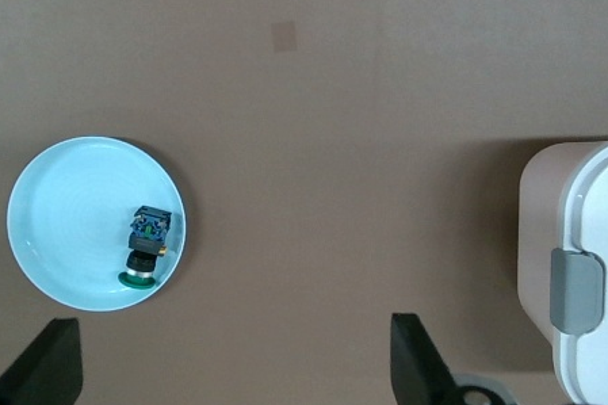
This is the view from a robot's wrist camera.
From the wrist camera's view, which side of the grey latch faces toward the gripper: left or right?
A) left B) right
A
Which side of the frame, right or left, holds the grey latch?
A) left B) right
B
